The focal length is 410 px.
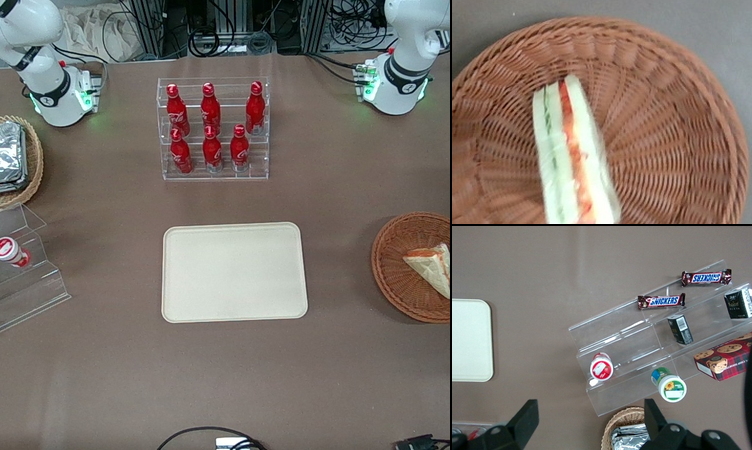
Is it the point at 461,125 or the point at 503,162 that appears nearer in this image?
the point at 461,125

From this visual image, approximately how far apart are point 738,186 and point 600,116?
0.454ft

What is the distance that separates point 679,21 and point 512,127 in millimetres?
192

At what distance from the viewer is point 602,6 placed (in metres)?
0.399

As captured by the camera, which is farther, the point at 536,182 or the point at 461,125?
the point at 536,182

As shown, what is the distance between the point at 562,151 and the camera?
0.334 m

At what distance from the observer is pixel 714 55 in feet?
1.348

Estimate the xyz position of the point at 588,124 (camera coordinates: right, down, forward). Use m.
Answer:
(-0.012, 0.010, 0.348)

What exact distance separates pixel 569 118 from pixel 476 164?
0.128m

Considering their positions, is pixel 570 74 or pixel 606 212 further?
pixel 570 74

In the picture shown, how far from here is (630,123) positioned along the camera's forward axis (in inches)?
15.71

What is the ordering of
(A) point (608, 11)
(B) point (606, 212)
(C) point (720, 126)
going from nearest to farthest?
(B) point (606, 212)
(C) point (720, 126)
(A) point (608, 11)

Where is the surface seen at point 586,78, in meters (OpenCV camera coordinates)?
(-0.016, -0.031, 0.396)

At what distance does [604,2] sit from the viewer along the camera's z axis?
15.70 inches

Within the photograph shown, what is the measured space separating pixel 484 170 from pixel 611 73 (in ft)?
0.540

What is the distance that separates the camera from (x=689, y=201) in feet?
1.367

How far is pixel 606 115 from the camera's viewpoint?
39.8 centimetres

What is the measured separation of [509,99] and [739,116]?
0.228m

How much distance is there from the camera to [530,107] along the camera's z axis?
1.302 feet

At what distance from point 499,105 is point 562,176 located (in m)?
0.120

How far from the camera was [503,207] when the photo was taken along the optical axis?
0.416m

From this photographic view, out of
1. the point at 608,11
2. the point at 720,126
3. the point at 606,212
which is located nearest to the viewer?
the point at 606,212

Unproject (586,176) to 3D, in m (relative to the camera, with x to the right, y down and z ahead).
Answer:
(-0.013, 0.051, 0.321)
